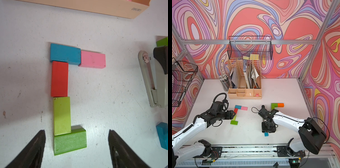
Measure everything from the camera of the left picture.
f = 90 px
What's the biggest dimension of the dark green block located at (x=69, y=142) in inches? Use a full sentence.
Answer:
A ruler laid along the dark green block located at (x=69, y=142) would read about 2.3 inches.
the dark green block located at (x=69, y=142), width
Answer in inches. Use a full sentence.
Answer:
A gripper closing on the dark green block located at (x=69, y=142) needs an opening of about 1.2 inches.
What is the distance between the camera and the dark green block located at (x=69, y=142) in inches? Use a full sentence.
Answer:
The dark green block located at (x=69, y=142) lies at roughly 6.4 inches from the camera.
